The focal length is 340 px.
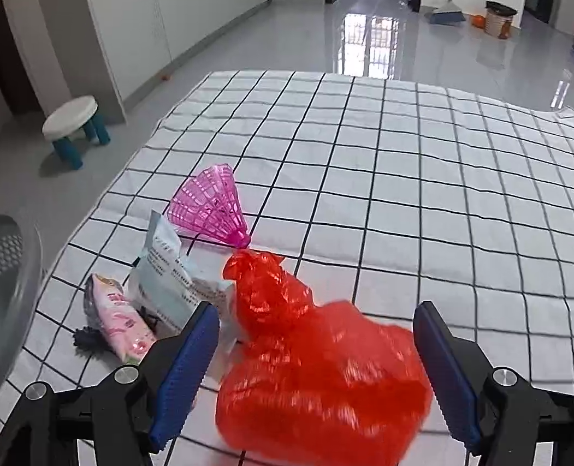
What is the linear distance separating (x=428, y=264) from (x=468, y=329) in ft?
0.20

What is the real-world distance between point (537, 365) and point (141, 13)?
67.26 inches

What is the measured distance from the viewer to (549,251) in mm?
239

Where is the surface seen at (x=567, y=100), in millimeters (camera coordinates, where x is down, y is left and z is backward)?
(-782, -1611, -1323)

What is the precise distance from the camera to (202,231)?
0.908 ft

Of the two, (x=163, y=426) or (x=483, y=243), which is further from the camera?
(x=483, y=243)

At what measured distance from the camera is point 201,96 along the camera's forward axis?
18.01 inches

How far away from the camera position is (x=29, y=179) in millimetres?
1174

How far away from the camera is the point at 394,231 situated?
0.27 m

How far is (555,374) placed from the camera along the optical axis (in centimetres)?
17.2

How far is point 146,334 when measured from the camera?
0.690ft

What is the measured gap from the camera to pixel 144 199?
32.5 cm

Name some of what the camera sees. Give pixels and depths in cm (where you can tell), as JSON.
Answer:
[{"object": "grey perforated basket", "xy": [14, 251]}, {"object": "pink snack packet", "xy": [120, 322], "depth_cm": 20.6}, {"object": "red plastic bag", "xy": [320, 382], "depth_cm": 12.7}, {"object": "pink mesh shuttlecock", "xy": [211, 213]}, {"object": "white wrapper", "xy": [172, 278], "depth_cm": 20.3}]

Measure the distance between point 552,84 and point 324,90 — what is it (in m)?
1.99

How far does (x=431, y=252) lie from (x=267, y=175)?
17.3cm

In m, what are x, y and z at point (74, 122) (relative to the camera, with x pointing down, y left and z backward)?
(-0.405, 0.805, -1.026)

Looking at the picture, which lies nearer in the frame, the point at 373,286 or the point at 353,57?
the point at 373,286

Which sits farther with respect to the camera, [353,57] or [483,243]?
[353,57]
